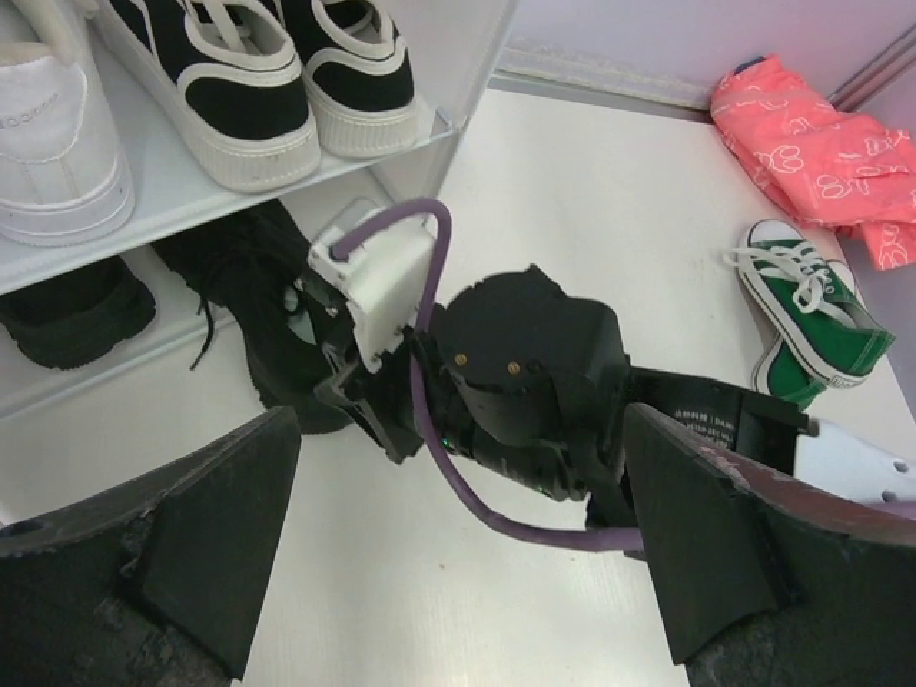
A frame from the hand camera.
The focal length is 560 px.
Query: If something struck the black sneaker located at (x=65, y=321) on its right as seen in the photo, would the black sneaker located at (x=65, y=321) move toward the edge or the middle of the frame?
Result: the edge
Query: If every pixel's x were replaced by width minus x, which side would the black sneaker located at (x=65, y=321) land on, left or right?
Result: right
